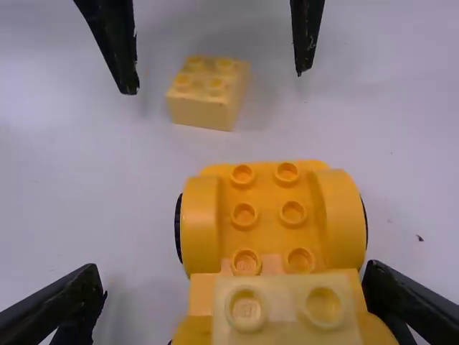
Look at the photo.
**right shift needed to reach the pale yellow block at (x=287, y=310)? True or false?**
true

